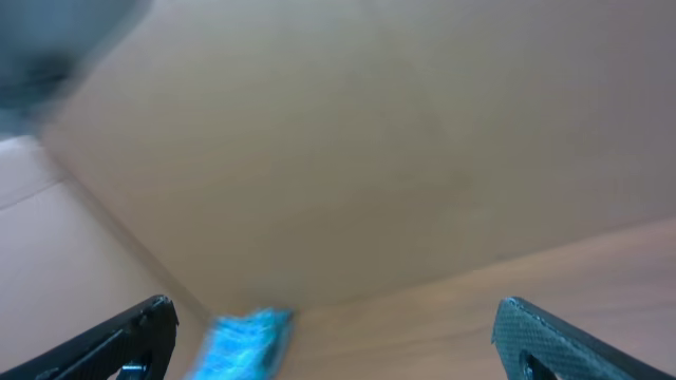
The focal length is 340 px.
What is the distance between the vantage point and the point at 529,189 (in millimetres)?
554

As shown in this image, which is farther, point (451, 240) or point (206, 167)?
point (206, 167)

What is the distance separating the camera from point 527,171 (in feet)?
1.781

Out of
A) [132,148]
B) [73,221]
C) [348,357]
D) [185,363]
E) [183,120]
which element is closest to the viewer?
[348,357]

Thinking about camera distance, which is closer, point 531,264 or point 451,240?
point 531,264

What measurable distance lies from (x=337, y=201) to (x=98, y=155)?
61.2 centimetres

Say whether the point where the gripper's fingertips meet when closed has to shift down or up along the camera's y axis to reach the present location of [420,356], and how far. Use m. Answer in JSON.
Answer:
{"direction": "down", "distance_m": 0.227}

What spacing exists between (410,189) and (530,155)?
0.650ft

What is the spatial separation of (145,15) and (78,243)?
0.612m

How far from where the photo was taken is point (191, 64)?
2.058 ft

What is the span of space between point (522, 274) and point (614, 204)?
6.83 inches

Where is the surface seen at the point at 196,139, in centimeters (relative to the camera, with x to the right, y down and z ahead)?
(-28.7, -10.1, 71.0)

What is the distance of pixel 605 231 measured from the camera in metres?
0.539

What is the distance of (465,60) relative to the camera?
1.644ft

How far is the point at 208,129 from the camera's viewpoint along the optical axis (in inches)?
27.09

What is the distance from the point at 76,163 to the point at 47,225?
16.6cm

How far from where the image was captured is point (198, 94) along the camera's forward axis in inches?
25.81

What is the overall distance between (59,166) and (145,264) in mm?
342

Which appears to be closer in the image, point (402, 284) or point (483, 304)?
point (483, 304)

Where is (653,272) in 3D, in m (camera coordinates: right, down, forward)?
(0.409, 0.108, 0.437)

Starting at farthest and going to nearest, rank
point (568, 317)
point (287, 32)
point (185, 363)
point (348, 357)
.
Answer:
point (185, 363) → point (348, 357) → point (287, 32) → point (568, 317)

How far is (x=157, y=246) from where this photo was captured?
923 millimetres

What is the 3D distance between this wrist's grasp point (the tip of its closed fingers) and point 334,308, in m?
0.750

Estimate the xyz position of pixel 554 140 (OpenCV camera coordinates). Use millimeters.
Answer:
(330, -72, 512)

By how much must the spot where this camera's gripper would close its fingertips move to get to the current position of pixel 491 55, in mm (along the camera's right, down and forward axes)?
(224, -226, 393)

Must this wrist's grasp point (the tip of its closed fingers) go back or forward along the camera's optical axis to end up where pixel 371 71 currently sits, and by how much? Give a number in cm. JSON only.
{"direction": "forward", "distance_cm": 45.0}

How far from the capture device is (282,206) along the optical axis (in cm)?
72.4
